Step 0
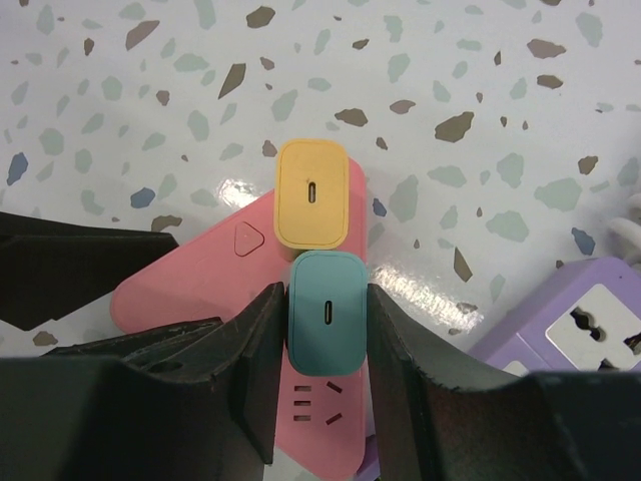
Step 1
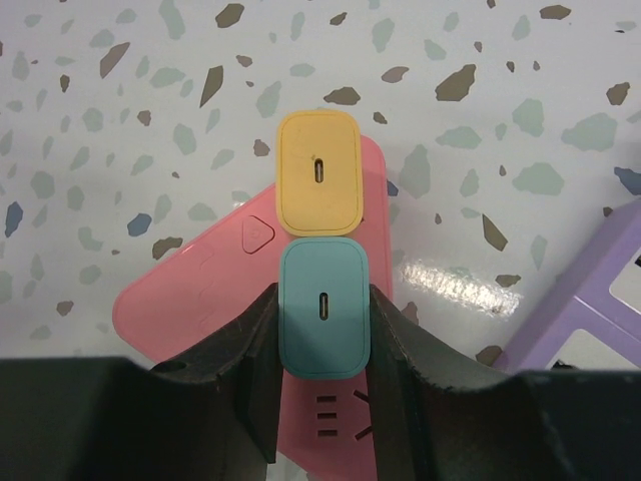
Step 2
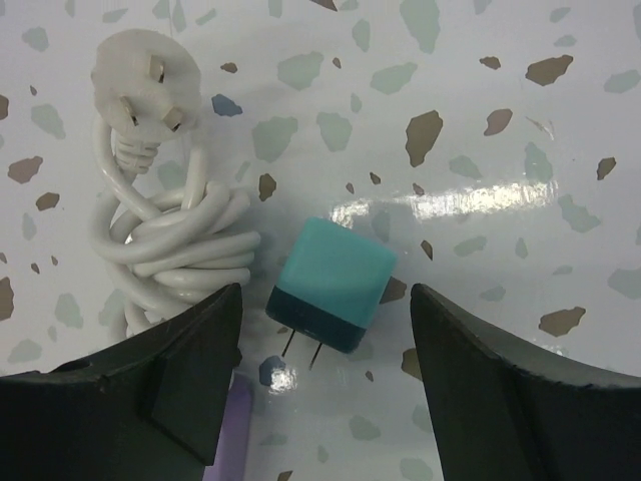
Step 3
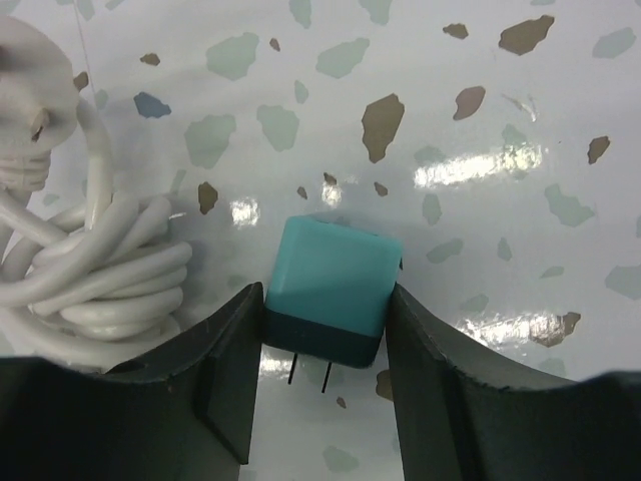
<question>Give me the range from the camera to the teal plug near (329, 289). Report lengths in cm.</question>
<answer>The estimated depth of the teal plug near (329, 289) from the camera is 12.7 centimeters.</answer>
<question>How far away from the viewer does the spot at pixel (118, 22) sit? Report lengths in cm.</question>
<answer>From the lens, the spot at pixel (118, 22) is about 15.4 centimeters away.</answer>
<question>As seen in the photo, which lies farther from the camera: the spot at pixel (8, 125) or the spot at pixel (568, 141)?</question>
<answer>Between the spot at pixel (568, 141) and the spot at pixel (8, 125), the one that lies farther from the camera is the spot at pixel (568, 141).</answer>
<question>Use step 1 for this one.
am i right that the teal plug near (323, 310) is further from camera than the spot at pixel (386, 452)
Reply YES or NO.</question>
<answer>YES.</answer>
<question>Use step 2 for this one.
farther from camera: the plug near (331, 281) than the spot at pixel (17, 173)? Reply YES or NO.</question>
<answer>NO.</answer>
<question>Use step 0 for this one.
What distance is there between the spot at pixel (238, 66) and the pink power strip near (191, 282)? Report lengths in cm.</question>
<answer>The straight-line distance between the spot at pixel (238, 66) and the pink power strip near (191, 282) is 14.3 centimeters.</answer>
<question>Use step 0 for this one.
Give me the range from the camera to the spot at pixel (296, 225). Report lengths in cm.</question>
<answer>Measured from the camera, the spot at pixel (296, 225) is 14.5 centimeters away.</answer>
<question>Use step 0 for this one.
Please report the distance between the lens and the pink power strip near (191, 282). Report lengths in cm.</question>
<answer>The camera is separated from the pink power strip near (191, 282) by 17.6 centimeters.</answer>
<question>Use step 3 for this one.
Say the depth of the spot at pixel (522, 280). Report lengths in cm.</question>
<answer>The distance between the lens and the spot at pixel (522, 280) is 14.7 centimeters.</answer>
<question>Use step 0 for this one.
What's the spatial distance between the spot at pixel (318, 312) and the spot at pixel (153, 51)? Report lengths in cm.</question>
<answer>The spot at pixel (318, 312) and the spot at pixel (153, 51) sit about 21.7 centimeters from each other.</answer>
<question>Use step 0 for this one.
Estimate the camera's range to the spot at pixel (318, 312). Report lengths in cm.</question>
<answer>The spot at pixel (318, 312) sits 13.5 centimeters from the camera.</answer>
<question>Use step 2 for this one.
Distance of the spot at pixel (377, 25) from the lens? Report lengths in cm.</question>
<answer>The estimated depth of the spot at pixel (377, 25) from the camera is 17.4 centimeters.</answer>
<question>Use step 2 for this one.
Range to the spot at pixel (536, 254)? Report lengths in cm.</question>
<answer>The spot at pixel (536, 254) lies at roughly 16.9 centimeters from the camera.</answer>
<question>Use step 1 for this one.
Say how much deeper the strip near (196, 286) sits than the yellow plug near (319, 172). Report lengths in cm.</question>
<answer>The difference in camera distance, the strip near (196, 286) minus the yellow plug near (319, 172), is 3.1 centimeters.</answer>
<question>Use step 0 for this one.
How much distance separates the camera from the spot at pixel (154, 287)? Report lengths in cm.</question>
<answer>Relative to the camera, the spot at pixel (154, 287) sits at a depth of 17.5 centimeters.</answer>
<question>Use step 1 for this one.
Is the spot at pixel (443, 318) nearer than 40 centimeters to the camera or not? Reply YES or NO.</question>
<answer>YES.</answer>
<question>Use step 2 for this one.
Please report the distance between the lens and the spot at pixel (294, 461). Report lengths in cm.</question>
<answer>Relative to the camera, the spot at pixel (294, 461) sits at a depth of 18.7 centimeters.</answer>
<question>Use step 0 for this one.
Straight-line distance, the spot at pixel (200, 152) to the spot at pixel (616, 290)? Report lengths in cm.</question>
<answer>The Euclidean distance from the spot at pixel (200, 152) to the spot at pixel (616, 290) measures 22.4 centimeters.</answer>
